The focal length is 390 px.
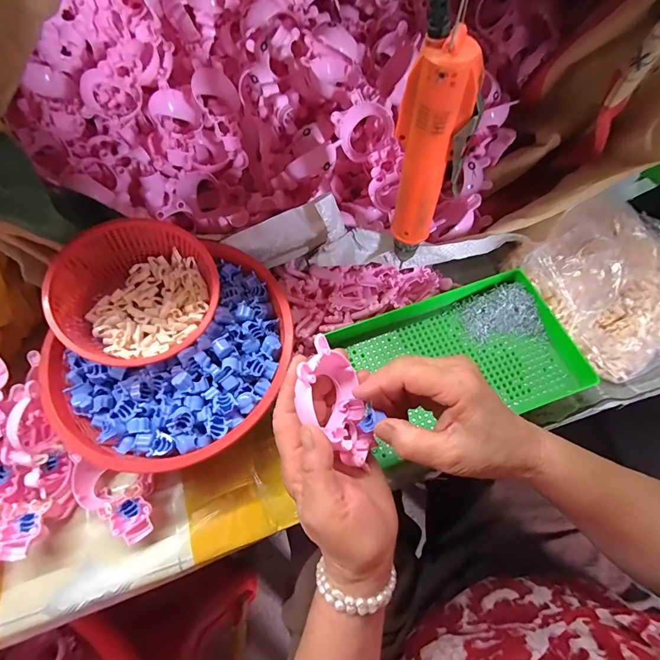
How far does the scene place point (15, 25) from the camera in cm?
27.4

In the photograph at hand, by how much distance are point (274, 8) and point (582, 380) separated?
54.9 centimetres

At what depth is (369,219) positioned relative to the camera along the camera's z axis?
42.4 centimetres

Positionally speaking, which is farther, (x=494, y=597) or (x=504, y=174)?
(x=504, y=174)

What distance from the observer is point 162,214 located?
1.423ft

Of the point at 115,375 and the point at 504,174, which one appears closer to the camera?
the point at 115,375

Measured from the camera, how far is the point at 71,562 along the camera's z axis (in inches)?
13.85

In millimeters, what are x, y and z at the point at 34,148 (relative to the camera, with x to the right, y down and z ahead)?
(-321, -197, 418)

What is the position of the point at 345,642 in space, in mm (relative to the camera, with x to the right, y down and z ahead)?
(10, 200, 247)

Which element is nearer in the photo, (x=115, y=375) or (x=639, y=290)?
(x=115, y=375)

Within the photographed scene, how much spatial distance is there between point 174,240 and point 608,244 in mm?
436

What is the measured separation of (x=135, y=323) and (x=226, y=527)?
208mm

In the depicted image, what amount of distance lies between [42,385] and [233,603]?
0.648m

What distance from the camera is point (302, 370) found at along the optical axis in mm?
233

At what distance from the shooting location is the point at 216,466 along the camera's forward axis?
38.3 cm

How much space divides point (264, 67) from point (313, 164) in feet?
0.554

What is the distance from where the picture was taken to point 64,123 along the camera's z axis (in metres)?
0.412

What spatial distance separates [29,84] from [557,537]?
756 mm

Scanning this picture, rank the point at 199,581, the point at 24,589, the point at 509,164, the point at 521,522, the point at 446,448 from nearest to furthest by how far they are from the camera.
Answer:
the point at 446,448, the point at 24,589, the point at 521,522, the point at 509,164, the point at 199,581

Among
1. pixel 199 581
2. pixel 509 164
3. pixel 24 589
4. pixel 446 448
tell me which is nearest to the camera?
pixel 446 448

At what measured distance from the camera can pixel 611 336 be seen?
1.394 ft

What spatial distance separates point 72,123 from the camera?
0.418 meters

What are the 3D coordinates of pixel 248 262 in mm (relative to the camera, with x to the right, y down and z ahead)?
(-83, -68, 391)
